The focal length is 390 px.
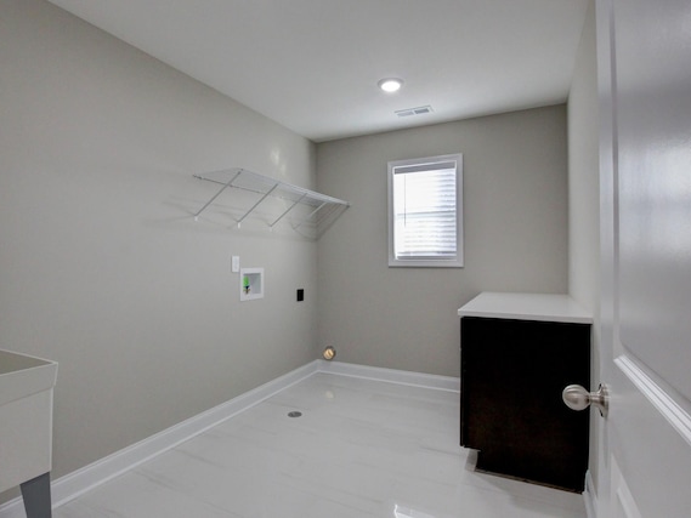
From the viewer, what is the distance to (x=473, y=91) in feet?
9.39

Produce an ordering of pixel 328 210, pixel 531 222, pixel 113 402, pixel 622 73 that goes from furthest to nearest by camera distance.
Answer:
pixel 328 210 → pixel 531 222 → pixel 113 402 → pixel 622 73

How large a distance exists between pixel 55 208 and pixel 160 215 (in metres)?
0.59

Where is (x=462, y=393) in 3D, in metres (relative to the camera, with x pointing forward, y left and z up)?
(2.15, -0.63, -0.73)

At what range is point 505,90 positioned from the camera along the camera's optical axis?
2853 mm

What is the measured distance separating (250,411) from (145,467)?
0.88m

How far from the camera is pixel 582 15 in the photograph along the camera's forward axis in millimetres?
1998

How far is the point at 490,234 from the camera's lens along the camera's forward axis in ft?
10.9

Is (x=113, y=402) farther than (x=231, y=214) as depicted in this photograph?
No

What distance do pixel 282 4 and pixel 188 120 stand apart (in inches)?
41.1

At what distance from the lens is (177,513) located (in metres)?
1.75

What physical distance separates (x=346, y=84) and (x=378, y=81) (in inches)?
8.5

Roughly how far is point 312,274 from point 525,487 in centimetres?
253

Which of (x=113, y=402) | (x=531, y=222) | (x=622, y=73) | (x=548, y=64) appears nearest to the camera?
(x=622, y=73)

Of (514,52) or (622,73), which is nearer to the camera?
(622,73)

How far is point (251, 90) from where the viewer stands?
2766 mm

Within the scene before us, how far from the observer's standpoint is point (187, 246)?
8.25 ft

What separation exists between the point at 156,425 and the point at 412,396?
198 cm

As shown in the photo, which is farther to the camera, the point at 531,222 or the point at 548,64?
the point at 531,222

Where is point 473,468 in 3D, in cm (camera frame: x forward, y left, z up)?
(216, -69, -115)

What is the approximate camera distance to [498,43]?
2.23 m

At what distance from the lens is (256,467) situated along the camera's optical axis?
214 centimetres

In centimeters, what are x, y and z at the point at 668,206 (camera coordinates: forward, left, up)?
(44, -35, 6)
